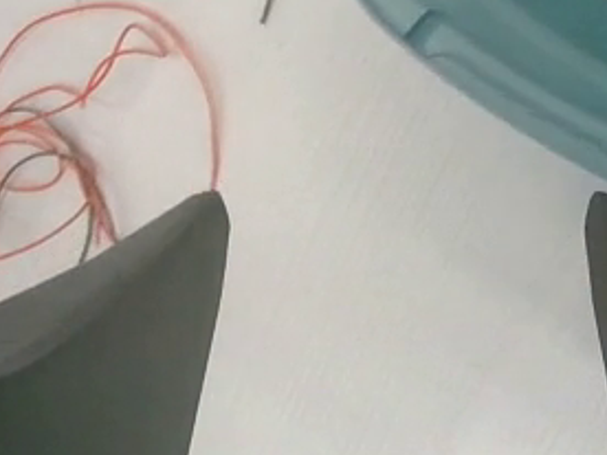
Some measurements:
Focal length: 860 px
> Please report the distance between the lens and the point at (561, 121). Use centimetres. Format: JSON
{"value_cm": 27.4}
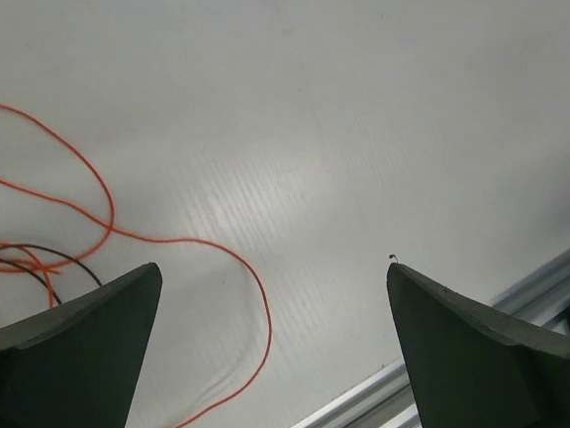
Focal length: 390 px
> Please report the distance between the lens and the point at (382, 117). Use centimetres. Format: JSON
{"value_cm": 31.5}
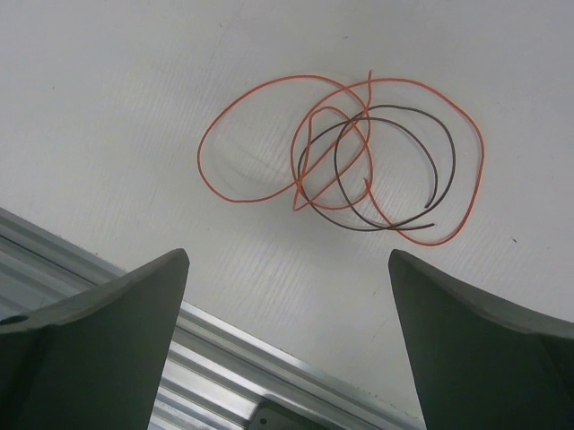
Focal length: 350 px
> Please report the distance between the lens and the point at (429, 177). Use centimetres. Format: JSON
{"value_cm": 28.4}
